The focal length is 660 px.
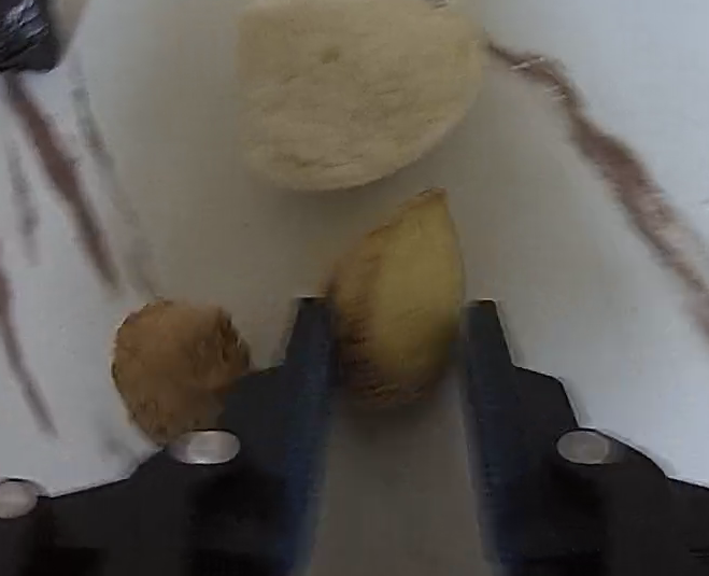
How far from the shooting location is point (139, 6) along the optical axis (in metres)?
0.195

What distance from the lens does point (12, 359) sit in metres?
0.141

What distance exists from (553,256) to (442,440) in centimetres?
4.5

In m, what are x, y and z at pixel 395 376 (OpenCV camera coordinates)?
(0.007, 0.015, 0.114)

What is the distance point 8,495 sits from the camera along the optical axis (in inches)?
2.81

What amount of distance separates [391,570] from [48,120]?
15.1 cm

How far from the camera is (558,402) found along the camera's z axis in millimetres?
91

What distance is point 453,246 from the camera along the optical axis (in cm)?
12.1

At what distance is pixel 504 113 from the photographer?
0.154 metres

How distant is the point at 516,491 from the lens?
0.077m

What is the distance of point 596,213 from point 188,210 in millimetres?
93

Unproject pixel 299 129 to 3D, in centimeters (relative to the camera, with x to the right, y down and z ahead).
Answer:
(-1.1, -3.1, 13.0)

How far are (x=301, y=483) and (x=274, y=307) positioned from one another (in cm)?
5.9

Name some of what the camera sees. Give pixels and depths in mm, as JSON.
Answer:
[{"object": "big pale rind", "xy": [355, 87], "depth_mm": 128}]

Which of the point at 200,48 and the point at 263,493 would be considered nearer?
the point at 263,493

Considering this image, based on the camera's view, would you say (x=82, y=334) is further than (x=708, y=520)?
Yes

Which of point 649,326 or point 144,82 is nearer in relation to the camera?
point 649,326

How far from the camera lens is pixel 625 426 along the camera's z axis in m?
0.116
